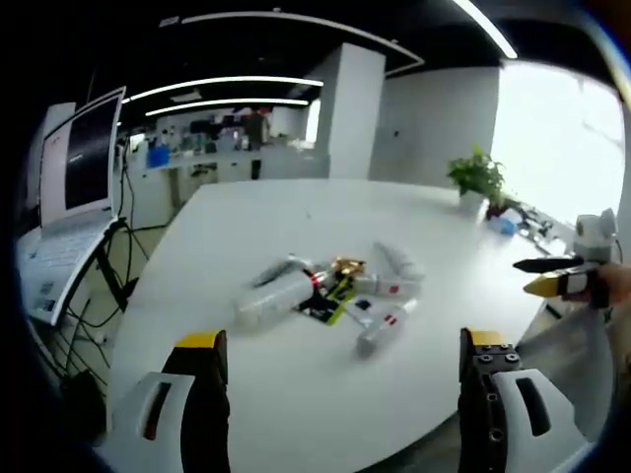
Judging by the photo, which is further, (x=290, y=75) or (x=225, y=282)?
(x=290, y=75)

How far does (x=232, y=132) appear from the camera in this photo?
3901 millimetres

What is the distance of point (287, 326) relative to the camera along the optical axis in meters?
0.269

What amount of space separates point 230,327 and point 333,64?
10.435 ft

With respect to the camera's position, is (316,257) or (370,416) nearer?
(370,416)

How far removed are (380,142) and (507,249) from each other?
3192mm

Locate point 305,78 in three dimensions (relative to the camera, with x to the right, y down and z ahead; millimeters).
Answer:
(-674, -3627, 3535)

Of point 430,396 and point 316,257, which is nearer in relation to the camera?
point 430,396

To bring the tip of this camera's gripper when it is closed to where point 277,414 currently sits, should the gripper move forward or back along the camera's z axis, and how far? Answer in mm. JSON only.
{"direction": "forward", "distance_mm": 31}

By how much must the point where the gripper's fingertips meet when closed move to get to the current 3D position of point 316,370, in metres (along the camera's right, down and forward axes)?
(-0.019, 0.100, 0.089)

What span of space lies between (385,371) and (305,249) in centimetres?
30.6

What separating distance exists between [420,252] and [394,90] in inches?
135.77

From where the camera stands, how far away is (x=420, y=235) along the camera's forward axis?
607mm

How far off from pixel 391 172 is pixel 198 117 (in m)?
4.545

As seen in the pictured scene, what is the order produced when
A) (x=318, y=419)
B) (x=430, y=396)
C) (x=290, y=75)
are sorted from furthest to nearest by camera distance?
1. (x=290, y=75)
2. (x=430, y=396)
3. (x=318, y=419)

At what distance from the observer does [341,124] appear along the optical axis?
247.1cm

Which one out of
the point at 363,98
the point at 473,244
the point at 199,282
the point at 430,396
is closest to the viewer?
the point at 430,396

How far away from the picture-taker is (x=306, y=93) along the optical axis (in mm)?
4578

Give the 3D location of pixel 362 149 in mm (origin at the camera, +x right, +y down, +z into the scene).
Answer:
(385, -1347, 2796)

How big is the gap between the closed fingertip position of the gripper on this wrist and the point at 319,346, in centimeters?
14.9

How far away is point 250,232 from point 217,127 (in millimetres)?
4872

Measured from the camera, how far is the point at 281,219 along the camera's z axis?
1.939ft

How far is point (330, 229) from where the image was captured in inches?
22.41

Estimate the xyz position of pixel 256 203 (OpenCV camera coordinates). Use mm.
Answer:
(-279, -139, 697)

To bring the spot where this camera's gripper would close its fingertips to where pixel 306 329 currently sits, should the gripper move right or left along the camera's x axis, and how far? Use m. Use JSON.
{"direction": "left", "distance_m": 0.038}

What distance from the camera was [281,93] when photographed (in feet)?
14.339

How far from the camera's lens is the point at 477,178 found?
82.9cm
